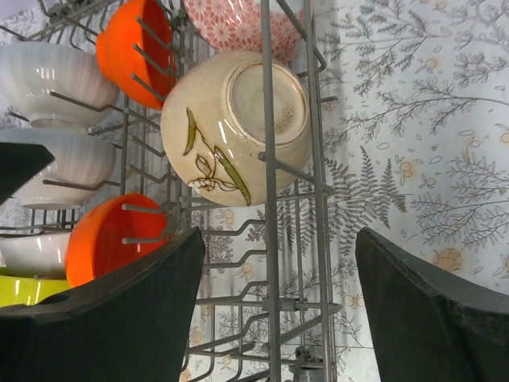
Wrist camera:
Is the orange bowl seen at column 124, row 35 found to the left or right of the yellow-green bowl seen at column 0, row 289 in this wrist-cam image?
Right
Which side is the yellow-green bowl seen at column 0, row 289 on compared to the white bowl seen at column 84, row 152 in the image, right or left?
Left
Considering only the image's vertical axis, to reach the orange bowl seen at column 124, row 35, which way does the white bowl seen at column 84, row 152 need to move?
Up
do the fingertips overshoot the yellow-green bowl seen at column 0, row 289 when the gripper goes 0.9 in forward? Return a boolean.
False
